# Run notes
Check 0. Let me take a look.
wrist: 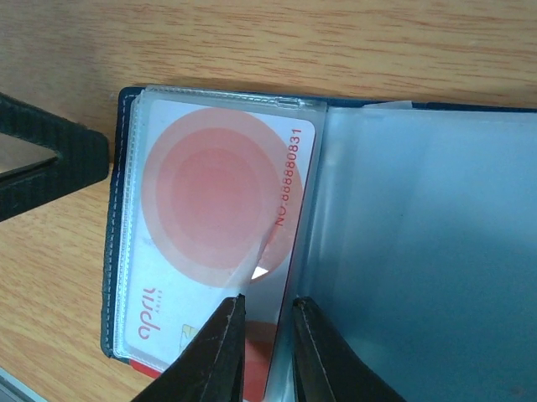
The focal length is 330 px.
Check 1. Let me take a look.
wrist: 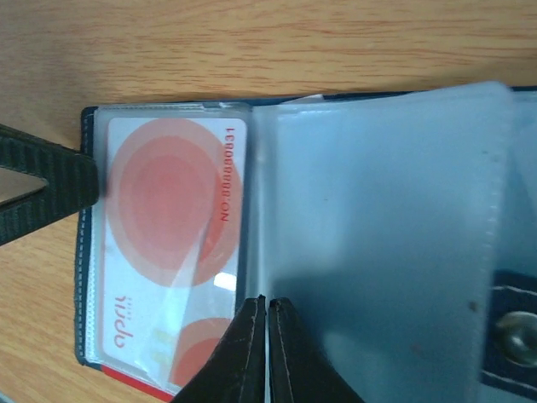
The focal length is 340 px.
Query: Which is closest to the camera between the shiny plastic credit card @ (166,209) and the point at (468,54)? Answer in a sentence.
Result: Depth-wise, of the shiny plastic credit card @ (166,209) and the point at (468,54), the nearer is the point at (468,54).
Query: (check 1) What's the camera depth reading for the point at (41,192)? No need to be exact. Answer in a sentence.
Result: The point at (41,192) is at a depth of 10 cm.
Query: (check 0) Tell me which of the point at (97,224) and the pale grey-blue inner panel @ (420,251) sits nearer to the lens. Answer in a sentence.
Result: Comparing how far the point at (97,224) and the pale grey-blue inner panel @ (420,251) are from the camera, the nearer is the pale grey-blue inner panel @ (420,251).
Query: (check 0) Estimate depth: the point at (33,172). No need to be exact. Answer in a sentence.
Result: The camera sees the point at (33,172) at a depth of 10 cm.
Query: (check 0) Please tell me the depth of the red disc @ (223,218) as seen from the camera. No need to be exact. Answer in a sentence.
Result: The depth of the red disc @ (223,218) is 10 cm.
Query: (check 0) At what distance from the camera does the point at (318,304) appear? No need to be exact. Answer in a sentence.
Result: Relative to the camera, the point at (318,304) sits at a depth of 9 cm.
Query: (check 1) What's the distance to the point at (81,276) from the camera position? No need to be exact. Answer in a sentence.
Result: The point at (81,276) is at a depth of 12 cm.
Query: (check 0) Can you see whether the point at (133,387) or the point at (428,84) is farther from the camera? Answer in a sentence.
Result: Of the point at (133,387) and the point at (428,84), the one farther from the camera is the point at (133,387).
